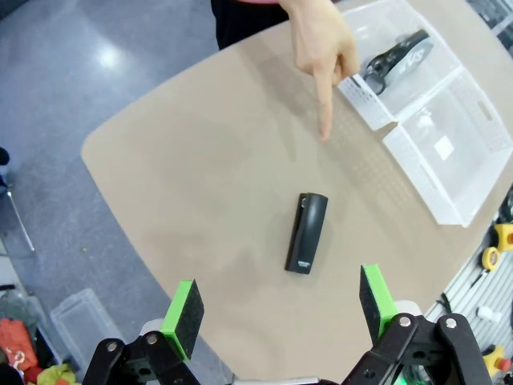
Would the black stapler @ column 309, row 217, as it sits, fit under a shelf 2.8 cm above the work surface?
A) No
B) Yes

A

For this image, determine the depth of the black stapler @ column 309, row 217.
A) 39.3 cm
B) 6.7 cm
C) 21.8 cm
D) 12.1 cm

A

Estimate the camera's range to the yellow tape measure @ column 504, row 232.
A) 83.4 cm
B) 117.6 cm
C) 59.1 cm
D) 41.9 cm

C

